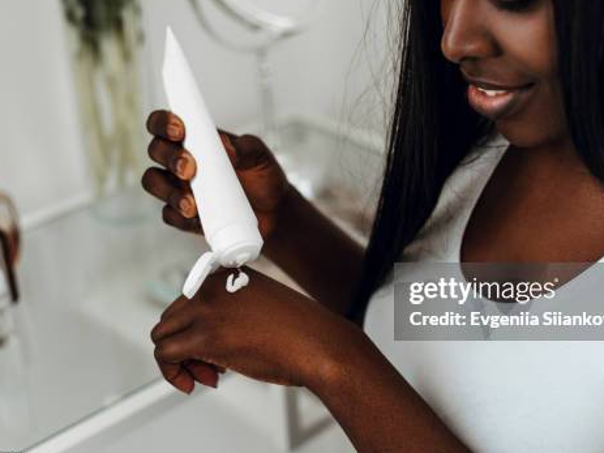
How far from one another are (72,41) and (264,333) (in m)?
0.53

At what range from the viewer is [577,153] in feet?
2.00

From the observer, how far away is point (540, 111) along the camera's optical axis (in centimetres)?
59

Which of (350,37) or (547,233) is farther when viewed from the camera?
(350,37)

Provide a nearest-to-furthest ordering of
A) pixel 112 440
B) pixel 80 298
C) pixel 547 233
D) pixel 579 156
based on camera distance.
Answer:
pixel 579 156 → pixel 547 233 → pixel 112 440 → pixel 80 298

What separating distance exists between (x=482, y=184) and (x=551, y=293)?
0.13 metres

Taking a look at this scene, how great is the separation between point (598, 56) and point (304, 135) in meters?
0.78

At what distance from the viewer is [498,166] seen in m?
0.76

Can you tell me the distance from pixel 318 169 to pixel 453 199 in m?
0.43

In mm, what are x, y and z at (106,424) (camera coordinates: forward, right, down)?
(844, -171, 173)

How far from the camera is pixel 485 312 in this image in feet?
2.27

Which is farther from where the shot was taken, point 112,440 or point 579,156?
point 112,440

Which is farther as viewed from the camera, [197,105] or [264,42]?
[264,42]

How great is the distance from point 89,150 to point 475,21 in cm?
65

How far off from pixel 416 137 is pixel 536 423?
23 cm

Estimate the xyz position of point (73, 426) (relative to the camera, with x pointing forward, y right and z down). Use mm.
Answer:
(839, -198, 173)

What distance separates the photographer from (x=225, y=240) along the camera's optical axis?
0.59 metres

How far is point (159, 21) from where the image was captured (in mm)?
1183

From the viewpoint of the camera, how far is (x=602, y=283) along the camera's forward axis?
0.64m

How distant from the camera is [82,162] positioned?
3.95 ft

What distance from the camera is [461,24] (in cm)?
56

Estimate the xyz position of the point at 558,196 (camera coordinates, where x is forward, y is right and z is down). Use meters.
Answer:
(0.69, 0.19, -0.02)

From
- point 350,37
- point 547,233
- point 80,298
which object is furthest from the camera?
point 350,37
